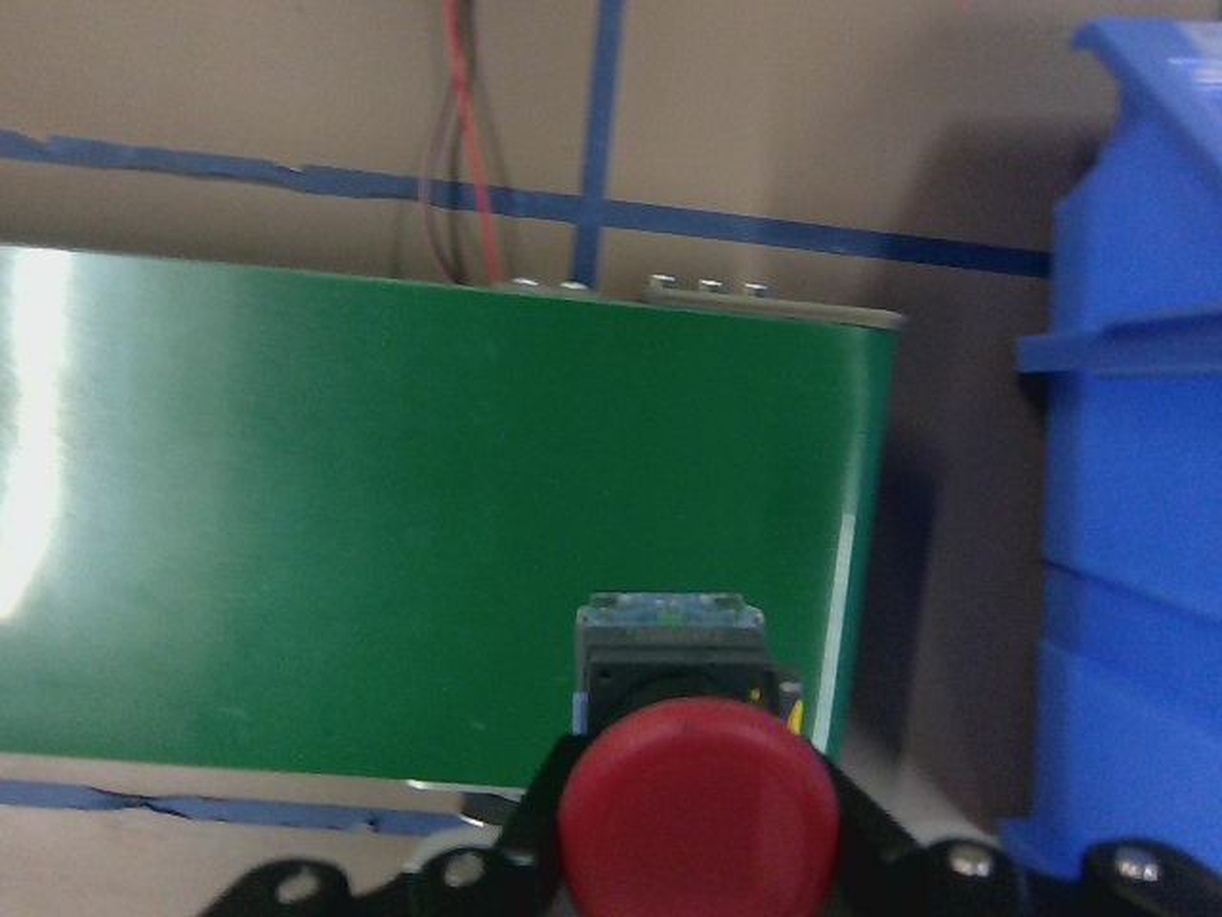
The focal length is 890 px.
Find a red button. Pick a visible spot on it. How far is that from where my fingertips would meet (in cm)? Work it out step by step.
Where the fingertips would meet: at (680, 778), depth ≈ 16.0 cm
Red button: at (697, 810), depth ≈ 12.3 cm
Forward = object depth − fingertip depth = 12.3 − 16.0 = -3.7 cm
Right of the fingertips ≈ 0.0 cm
Down from the fingertips ≈ -0.9 cm
Distance = √(forward² + right² + down²) = √((-3.7)² + 0.0² + (-0.9)²) = 3.8 cm
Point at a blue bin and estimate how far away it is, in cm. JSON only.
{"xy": [1131, 654], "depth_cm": 28.7}
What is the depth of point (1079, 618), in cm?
31.9
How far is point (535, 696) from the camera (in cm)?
26.8
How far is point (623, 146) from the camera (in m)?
0.326
